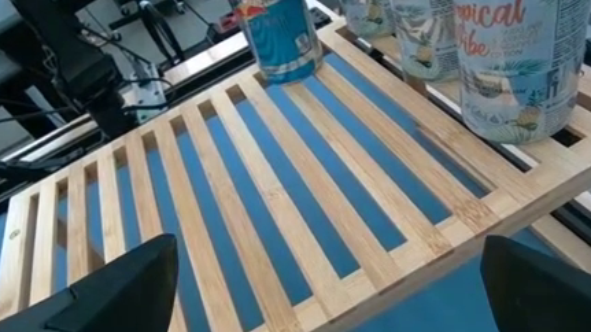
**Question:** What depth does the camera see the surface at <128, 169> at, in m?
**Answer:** 0.371

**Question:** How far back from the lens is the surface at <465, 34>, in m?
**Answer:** 0.209

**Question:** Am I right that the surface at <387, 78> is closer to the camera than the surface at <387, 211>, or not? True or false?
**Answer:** False.

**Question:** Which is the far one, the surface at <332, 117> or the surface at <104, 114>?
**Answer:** surface at <104, 114>

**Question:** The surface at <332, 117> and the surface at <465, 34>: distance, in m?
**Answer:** 0.116

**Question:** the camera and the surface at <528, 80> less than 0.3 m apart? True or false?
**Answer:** True.

